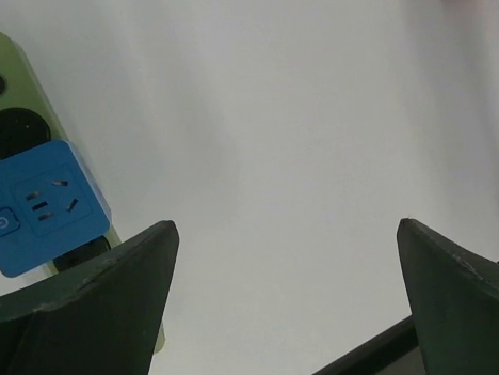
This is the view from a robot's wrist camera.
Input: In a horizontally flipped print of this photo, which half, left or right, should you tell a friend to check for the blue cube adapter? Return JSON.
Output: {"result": "right"}
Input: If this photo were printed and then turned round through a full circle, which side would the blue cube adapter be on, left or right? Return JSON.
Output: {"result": "left"}
